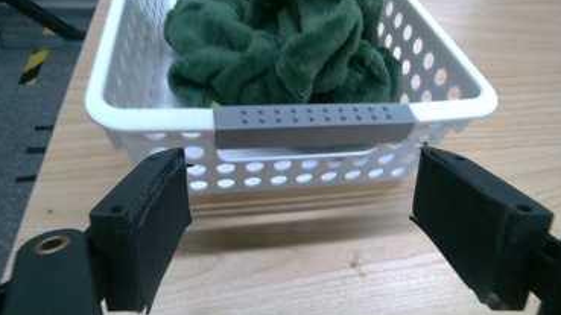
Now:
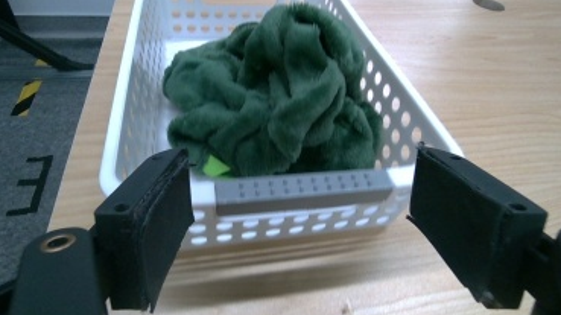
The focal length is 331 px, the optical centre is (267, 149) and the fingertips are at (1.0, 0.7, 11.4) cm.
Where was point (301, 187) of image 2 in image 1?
[312, 117]
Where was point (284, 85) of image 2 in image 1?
[295, 22]
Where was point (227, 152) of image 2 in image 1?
[231, 95]
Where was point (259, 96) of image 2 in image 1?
[266, 36]
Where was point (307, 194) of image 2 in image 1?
[319, 123]
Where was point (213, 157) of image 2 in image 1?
[216, 102]
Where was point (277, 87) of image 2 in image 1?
[287, 24]
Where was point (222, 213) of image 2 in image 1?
[223, 147]
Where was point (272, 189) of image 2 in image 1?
[279, 117]
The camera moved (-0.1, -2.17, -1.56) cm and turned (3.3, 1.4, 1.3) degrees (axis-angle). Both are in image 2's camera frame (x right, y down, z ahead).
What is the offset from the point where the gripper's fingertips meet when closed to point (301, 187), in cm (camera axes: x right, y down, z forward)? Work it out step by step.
Same point in image 1: (312, 117)
Lens distortion: small
With the camera's turn undone = (312, 117) rotated by (-3.3, -1.4, -1.3) degrees = (303, 135)
Shift in y = 135 - 187 = -52 px
Pixels from centre = 135 - 149 = -14 px
Depth = (focal length × move down - pixels from centre × move ahead) / shift = (331 × (-2.17) - (-14) × (-1.56)) / (-52) = (-718.27 - 21.84) / (-52) = -740.11 / (-52) = 14.2 cm
Right of the camera = (x - centre x) × depth / focal length = (301 - 267) × 14.2 / 331 = 1.5 cm
Down from the camera = (y - centre y) × depth / focal length = (187 - 149) × 14.2 / 331 = 1.6 cm
From the fingertips = (right, down, depth) - fingertips = (1.5, 1.6, 14.2) - (1.0, 0.7, 11.4) = (0.5, 0.9, 2.8) cm
Between the fingers? no
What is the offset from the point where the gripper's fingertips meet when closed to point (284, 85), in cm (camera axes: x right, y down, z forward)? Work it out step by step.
Same point in image 1: (295, 22)
Lens distortion: small
With the camera's turn undone = (295, 22) rotated by (-3.3, -1.4, -1.3) degrees = (284, 43)
Shift in y = 43 - 85 = -42 px
Pixels from centre = 43 - 149 = -106 px
Depth = (focal length × move down - pixels from centre × move ahead) / shift = (331 × (-2.17) - (-106) × (-1.56)) / (-42) = (-718.27 - 165.36) / (-42) = -883.63 / (-42) = 21.0 cm
Right of the camera = (x - centre x) × depth / focal length = (284 - 267) × 21.0 / 331 = 1.1 cm
Down from the camera = (y - centre y) × depth / focal length = (85 - 149) × 21.0 / 331 = -4.1 cm
From the fingertips = (right, down, depth) - fingertips = (1.1, -4.1, 21.0) - (1.0, 0.7, 11.4) = (0.1, -4.8, 9.6) cm
Between the fingers? no
